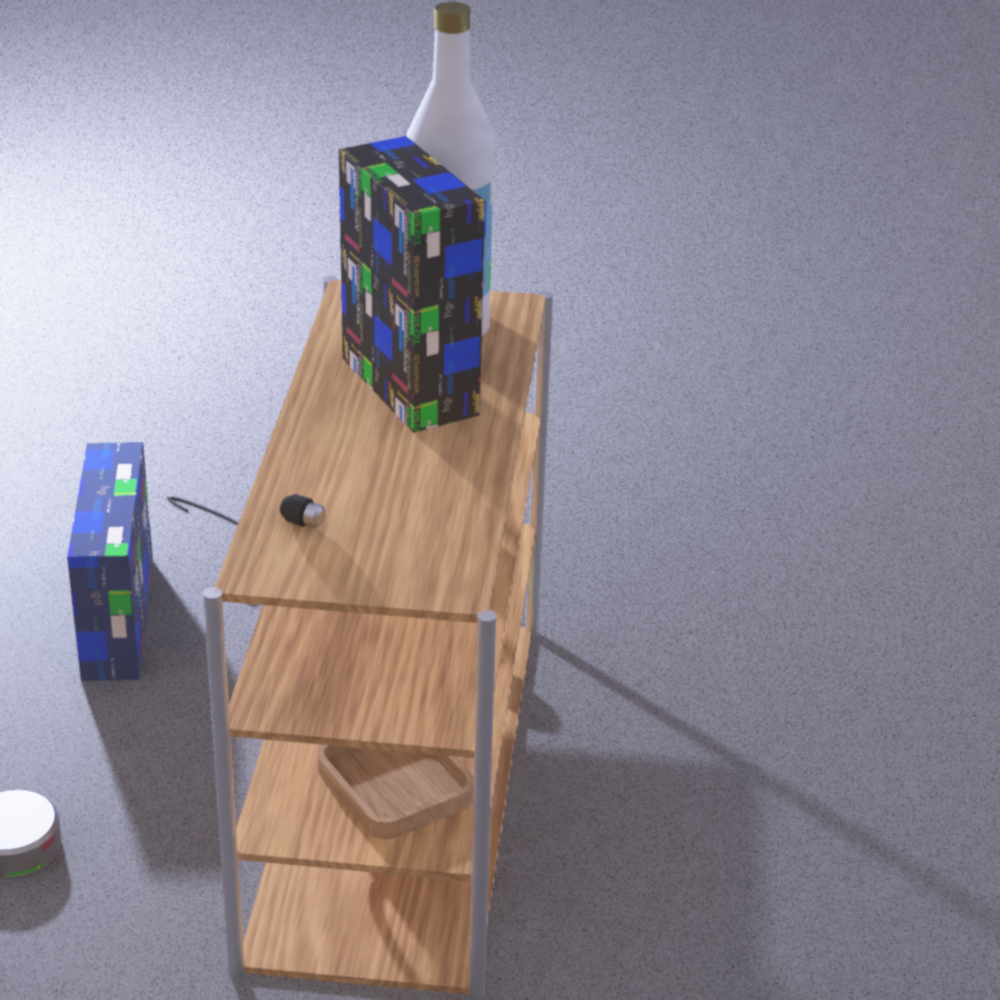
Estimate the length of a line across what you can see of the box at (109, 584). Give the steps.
Actual span ≈ 25.5 cm
Opposite edges: (109, 680), (110, 443)
Span in the image = sqrt((110 - 109)^2 + (680 - 443)^2) = 237 px
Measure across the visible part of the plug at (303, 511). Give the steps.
Actual span ≈ 3.7 cm
Opposite edges: (280, 504), (324, 518)
Span in the image = sqrt((324 - 280)^2 + (518 - 504)^2) = 46 px
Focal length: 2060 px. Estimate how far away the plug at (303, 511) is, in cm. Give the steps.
Depth = focal length * actual span / span in the image = 2060 * 3.7 / 46 = 165.7 cm
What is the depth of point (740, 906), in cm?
184.8
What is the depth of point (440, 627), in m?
1.732
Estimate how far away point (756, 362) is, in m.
2.664
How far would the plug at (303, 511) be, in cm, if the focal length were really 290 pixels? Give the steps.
Depth = focal length * actual span / span in the image = 290 * 3.7 / 46 = 23.3 cm
